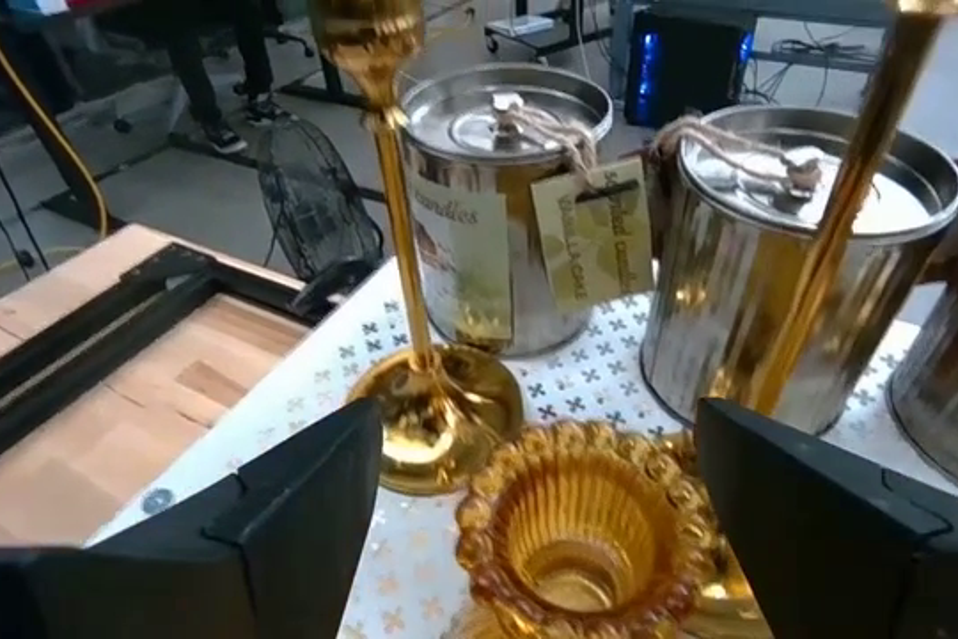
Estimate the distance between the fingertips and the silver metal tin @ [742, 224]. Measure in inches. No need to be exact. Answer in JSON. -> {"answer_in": 3}
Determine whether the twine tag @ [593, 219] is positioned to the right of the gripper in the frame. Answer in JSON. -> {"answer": true}
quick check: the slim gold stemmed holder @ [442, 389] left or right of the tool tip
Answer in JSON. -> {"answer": "left"}
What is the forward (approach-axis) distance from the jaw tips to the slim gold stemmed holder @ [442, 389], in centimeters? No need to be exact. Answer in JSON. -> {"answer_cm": 8}
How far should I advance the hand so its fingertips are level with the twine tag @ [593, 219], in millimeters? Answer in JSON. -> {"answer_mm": 86}
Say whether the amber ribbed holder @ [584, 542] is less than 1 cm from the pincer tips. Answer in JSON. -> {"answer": false}
